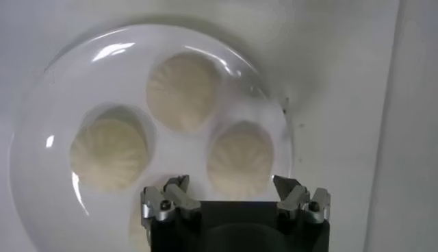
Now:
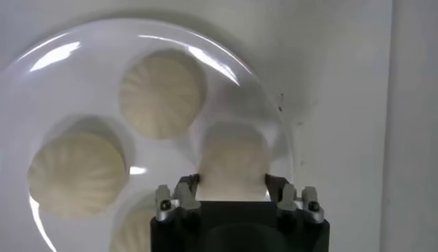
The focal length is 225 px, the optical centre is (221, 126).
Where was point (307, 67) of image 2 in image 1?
[313, 73]
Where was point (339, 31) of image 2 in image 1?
[345, 41]
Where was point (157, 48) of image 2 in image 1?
[181, 51]
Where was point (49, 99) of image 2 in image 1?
[89, 89]
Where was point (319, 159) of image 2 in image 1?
[317, 156]
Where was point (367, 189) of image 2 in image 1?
[360, 187]
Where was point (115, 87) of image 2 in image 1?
[143, 82]
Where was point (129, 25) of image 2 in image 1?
[158, 30]
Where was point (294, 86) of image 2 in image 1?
[299, 89]
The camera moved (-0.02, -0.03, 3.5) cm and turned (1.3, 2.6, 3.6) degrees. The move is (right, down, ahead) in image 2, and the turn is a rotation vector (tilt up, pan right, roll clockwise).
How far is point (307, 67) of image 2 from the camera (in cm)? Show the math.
In image 1: (313, 73)
Lens distortion: small
Corrected for the turn = (313, 73) rotated by (-1.3, -2.6, -3.6) degrees = (298, 74)
Shift in x = 298 − 307 = -9 px, too small to triangulate
Depth ≈ 27.0 cm
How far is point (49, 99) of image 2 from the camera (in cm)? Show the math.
In image 1: (89, 89)
Lens distortion: small
Corrected for the turn = (89, 89) rotated by (-1.3, -2.6, -3.6) degrees = (73, 102)
Shift in x = 73 − 49 = 24 px
Pixels from centre = 73 − 221 = -148 px
Depth = (focal length × move right − pixels from centre × move ahead) ÷ shift = (225 × (-0.02) − (-148) × 3.5) ÷ 24 = (-4.5 − (-518)) ÷ 24 = 513.5 ÷ 24 = 21.4 cm
